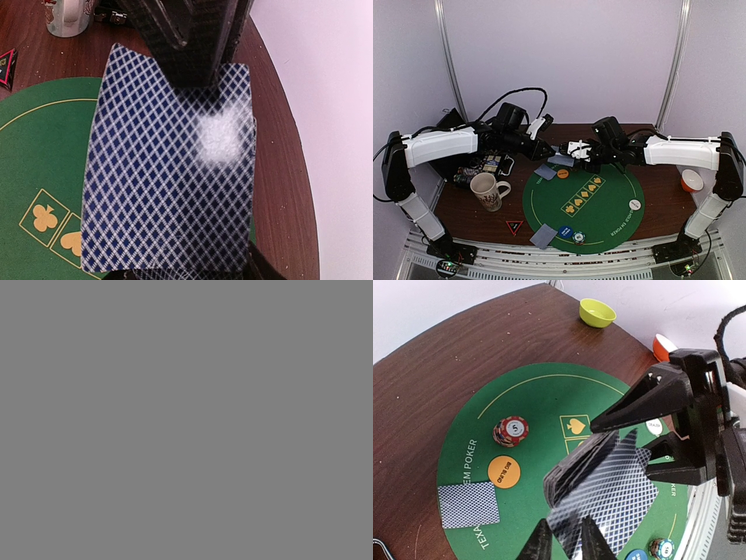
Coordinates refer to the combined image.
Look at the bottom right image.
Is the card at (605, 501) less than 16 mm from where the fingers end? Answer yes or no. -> no
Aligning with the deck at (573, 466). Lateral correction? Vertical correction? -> 4 mm to the right / 18 mm up
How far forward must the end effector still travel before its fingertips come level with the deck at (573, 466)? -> approx. 29 mm
